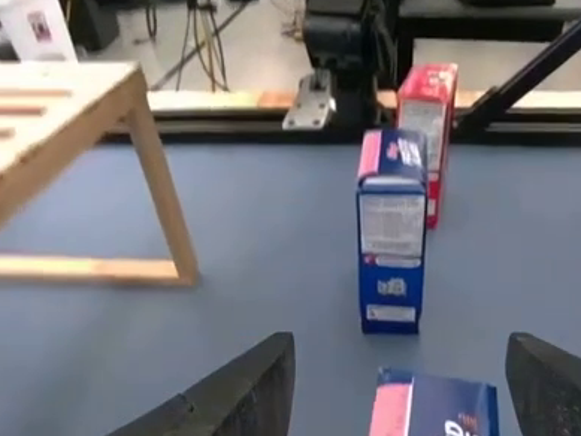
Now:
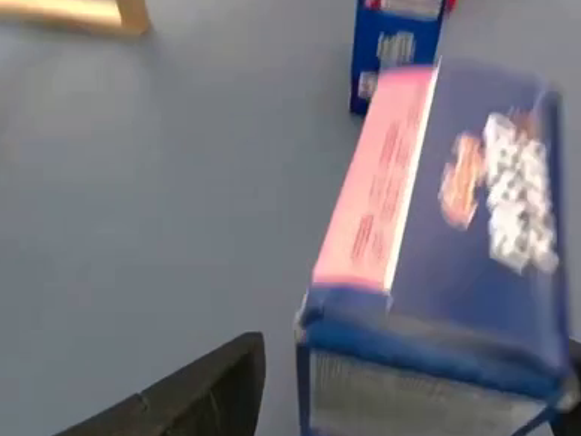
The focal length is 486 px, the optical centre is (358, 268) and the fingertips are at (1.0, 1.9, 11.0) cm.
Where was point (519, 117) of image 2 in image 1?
[464, 421]
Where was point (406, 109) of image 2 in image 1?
[395, 420]
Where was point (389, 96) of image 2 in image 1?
[383, 405]
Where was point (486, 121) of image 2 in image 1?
[443, 428]
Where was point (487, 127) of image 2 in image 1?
[444, 434]
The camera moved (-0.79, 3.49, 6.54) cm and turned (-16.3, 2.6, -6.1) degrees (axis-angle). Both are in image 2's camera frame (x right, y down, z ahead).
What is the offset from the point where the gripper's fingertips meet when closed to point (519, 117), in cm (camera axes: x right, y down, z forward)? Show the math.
Same point in image 1: (464, 421)
Lens distortion: small
With the camera's turn undone = (464, 421) rotated by (16.3, -2.6, 6.1) degrees = (428, 286)
Disparity in y = 286 - 117 = 169 px
Pixels from centre = 286 - 268 = 18 px
Depth = (focal length × move down - pixels from centre × move ahead) / disparity = (486 × 3.49 - 18 × 6.54) / 169 = (1696.14 - 117.72) / 169 = 1578.42 / 169 = 9.3 cm
Right of the camera = (x - centre x) × depth / focal length = (519 - 358) × 9.3 / 486 = 3.1 cm
Down from the camera = (y - centre y) × depth / focal length = (117 - 268) × 9.3 / 486 = -2.9 cm
Offset = (right, down, depth) - fingertips = (3.1, -2.9, 9.3) - (1.0, 1.9, 11.0) = (2.1, -4.8, -1.7) cm
Between the fingers? no
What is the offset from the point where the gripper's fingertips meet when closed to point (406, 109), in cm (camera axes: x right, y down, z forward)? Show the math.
Same point in image 1: (395, 420)
Lens distortion: small
With the camera's turn undone = (395, 420) rotated by (16.3, -2.6, 6.1) degrees = (363, 279)
Disparity in y = 279 - 109 = 170 px
Pixels from centre = 279 - 268 = 11 px
Depth = (focal length × move down - pixels from centre × move ahead) / disparity = (486 × 3.49 - 11 × 6.54) / 170 = (1696.14 - 71.94) / 170 = 1624.2 / 170 = 9.6 cm
Right of the camera = (x - centre x) × depth / focal length = (406 - 358) × 9.6 / 486 = 0.9 cm
Down from the camera = (y - centre y) × depth / focal length = (109 - 268) × 9.6 / 486 = -3.1 cm
Offset = (right, down, depth) - fingertips = (0.9, -3.1, 9.6) - (1.0, 1.9, 11.0) = (-0.1, -5.0, -1.4) cm
Between the fingers? no
